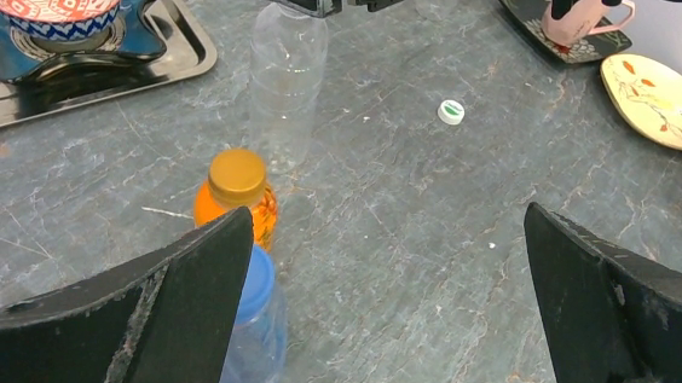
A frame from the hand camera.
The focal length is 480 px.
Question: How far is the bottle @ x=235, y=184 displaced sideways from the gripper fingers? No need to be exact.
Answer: From here, 108 mm left.

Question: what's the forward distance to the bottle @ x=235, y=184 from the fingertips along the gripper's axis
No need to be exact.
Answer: Looks like 115 mm.

